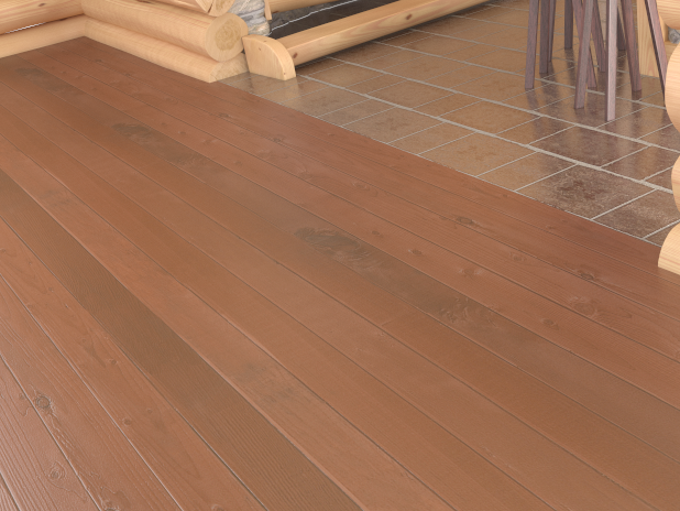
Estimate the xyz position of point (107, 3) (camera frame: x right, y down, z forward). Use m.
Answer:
(-2.11, -2.29, 9.11)

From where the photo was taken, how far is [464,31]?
7519 mm

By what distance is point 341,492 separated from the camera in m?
2.85

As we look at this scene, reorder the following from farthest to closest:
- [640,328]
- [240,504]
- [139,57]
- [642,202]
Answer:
[139,57] → [642,202] → [640,328] → [240,504]

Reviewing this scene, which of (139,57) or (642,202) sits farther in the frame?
(139,57)

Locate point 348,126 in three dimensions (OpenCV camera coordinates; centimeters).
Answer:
(5, -78, 590)

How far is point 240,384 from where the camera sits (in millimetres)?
3482

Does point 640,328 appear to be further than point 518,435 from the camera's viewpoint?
Yes

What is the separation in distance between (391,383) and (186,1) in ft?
15.6

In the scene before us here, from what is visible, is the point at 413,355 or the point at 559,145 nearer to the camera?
the point at 413,355

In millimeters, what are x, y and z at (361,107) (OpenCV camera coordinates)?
(138, -937, 6198)

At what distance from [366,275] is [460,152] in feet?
4.53

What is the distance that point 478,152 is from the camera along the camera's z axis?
202 inches

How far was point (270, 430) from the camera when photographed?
320 centimetres

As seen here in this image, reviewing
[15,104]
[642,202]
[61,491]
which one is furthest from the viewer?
[15,104]

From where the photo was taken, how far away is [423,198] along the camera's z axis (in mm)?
4698

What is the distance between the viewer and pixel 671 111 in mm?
3448

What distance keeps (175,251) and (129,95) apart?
3136mm

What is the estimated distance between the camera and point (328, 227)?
4.59m

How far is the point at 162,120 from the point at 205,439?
12.6 feet

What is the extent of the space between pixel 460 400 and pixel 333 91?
12.6 ft

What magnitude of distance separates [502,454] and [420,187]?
2.18 metres

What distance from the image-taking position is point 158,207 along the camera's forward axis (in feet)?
17.1
